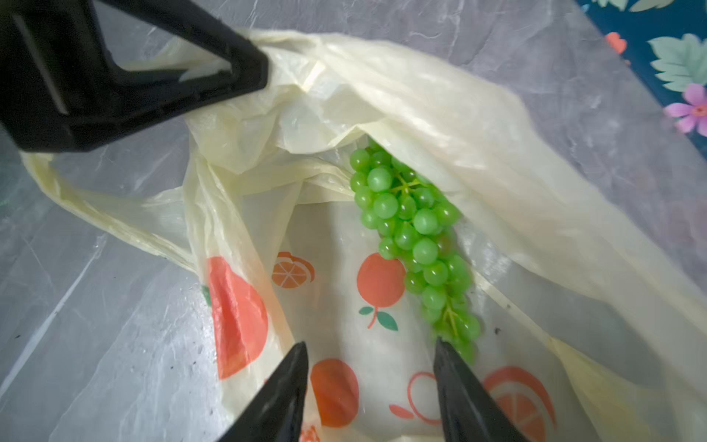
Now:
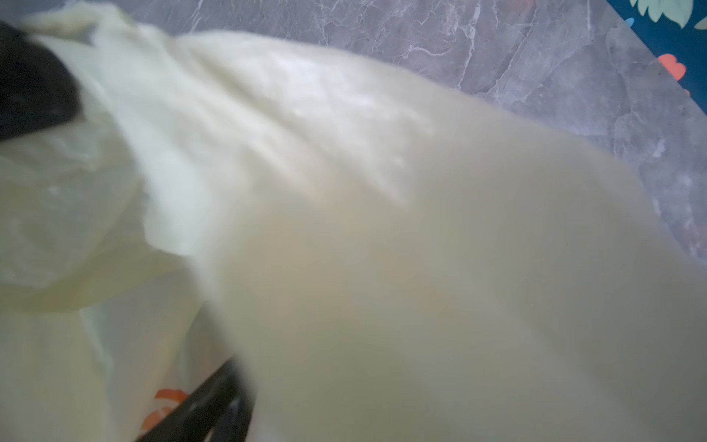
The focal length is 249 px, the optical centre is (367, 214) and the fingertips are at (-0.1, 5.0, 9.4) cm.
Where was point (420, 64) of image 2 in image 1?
[419, 45]
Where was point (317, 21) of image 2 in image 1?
[341, 15]
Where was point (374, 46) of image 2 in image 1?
[384, 33]
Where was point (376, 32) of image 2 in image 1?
[385, 22]
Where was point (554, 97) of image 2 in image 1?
[519, 67]
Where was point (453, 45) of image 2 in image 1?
[443, 30]
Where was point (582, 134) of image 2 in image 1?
[538, 93]
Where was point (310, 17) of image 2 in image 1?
[336, 12]
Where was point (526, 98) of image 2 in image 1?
[497, 68]
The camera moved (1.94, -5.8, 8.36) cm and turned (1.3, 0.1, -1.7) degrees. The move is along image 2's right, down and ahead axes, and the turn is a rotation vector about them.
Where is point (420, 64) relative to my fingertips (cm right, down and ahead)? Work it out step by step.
Same point in image 1: (419, 45)
Lens distortion: small
Without the rotation = (419, 45) rotated by (-1.3, -0.1, 1.7) degrees = (423, 55)
Shift in y = 55 - 64 = -9 px, too small to triangulate
Depth by eye ≈ 22.3 cm
Right of the camera ≈ 4.8 cm
Down from the camera ≈ -12.6 cm
From the fingertips = (right, down, depth) - fingertips = (4.8, -12.6, 22.3) - (-0.1, 5.0, 9.4) = (4.9, -17.6, 12.9) cm
Would closing now pinch that exact spot? no
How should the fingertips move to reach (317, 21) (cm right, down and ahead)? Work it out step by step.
Same point in image 1: (341, 15)
Lens distortion: small
Without the rotation = (341, 15) rotated by (-1.3, -0.1, 1.7) degrees = (347, 23)
Shift in x = 347 - 317 = 30 px
Pixels from centre = 347 - 367 = -20 px
Depth = (focal length * move right - pixels from centre * move ahead) / shift = (249 * 1.94 - (-20) * 8.36) / 30 = (483.06 - (-167.2)) / 30 = 650.26 / 30 = 21.7 cm
Right of the camera ≈ -4.4 cm
Down from the camera ≈ -15.9 cm
From the fingertips = (right, down, depth) - fingertips = (-4.4, -15.9, 21.7) - (-0.1, 5.0, 9.4) = (-4.3, -20.9, 12.3) cm
Would closing now pinch that exact spot? no
